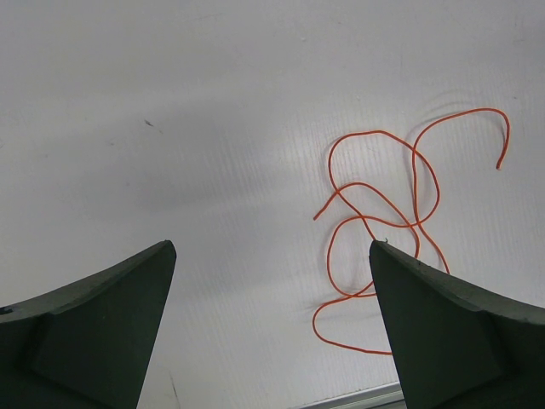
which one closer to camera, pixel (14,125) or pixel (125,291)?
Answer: pixel (125,291)
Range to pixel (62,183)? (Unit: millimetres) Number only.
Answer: 260
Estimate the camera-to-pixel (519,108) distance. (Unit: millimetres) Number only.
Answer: 271
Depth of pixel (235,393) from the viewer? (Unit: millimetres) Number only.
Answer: 296
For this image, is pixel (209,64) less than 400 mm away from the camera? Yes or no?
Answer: Yes
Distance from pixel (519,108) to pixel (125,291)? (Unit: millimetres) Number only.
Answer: 317
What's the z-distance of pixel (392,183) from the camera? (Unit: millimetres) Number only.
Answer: 275
